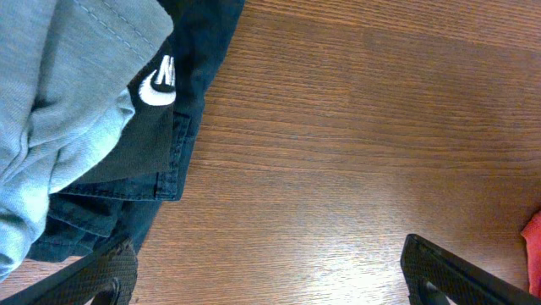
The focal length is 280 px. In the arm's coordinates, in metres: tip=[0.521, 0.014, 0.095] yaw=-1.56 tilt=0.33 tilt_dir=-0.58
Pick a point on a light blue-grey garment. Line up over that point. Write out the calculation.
Light blue-grey garment: at (79, 43)
Where the gripper would land: (242, 174)
Gap right in the picture ~ -0.060 m
Gap up in the picture ~ 0.069 m
Picture right, in the arm's axes = (cos(yaw), sin(yaw)) = (cos(-1.56), sin(-1.56)) = (0.011, -1.000)
Picture up, in the arm's axes = (-sin(yaw), cos(yaw)) = (1.000, 0.011)
Move = gap right * picture right + gap up * picture up = -0.060 * (0.011, -1.000) + 0.069 * (1.000, 0.011) = (0.068, 0.061) m
New position = tip + move = (0.521, 0.014) + (0.068, 0.061) = (0.589, 0.075) m
Length of the move = sqrt(0.068**2 + 0.061**2) = 0.091 m
Lined up before the move (within 0.02 m)? 0.091 >= 0.02, so no
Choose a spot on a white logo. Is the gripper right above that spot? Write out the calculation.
White logo: at (155, 97)
Where the gripper would land: (242, 174)
Gap right in the picture ~ -0.045 m
Gap up in the picture ~ 0.051 m
Picture right, in the arm's axes = (cos(yaw), sin(yaw)) = (cos(-1.56), sin(-1.56)) = (0.011, -1.000)
Picture up, in the arm's axes = (-sin(yaw), cos(yaw)) = (1.000, 0.011)
Move = gap right * picture right + gap up * picture up = -0.045 * (0.011, -1.000) + 0.051 * (1.000, 0.011) = (0.051, 0.046) m
New position = tip + move = (0.521, 0.014) + (0.051, 0.046) = (0.572, 0.060) m
Length of the move = sqrt(0.051**2 + 0.046**2) = 0.069 m
Lined up (within 0.02 m)? 0.069 >= 0.02, so no
